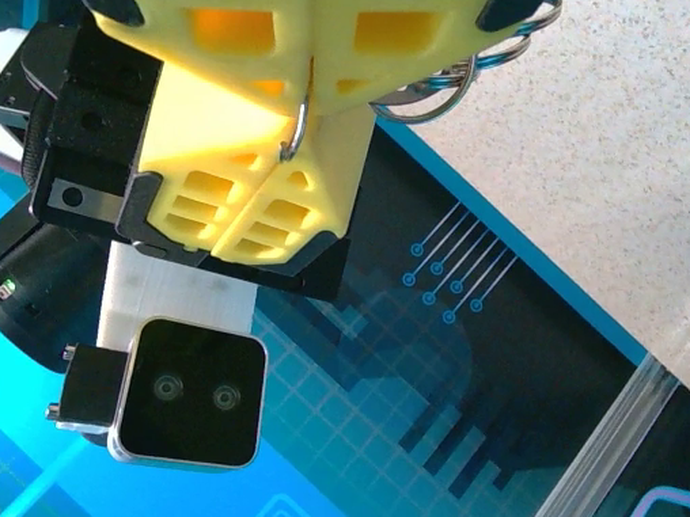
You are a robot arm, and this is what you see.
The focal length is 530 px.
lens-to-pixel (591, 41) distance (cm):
43.5
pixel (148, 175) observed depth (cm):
11.2
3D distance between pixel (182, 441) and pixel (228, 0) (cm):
13.1
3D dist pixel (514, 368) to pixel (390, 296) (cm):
19.5
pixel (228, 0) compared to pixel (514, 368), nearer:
pixel (228, 0)
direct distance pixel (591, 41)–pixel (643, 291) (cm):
31.0
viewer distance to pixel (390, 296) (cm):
70.2
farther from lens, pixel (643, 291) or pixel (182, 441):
pixel (643, 291)
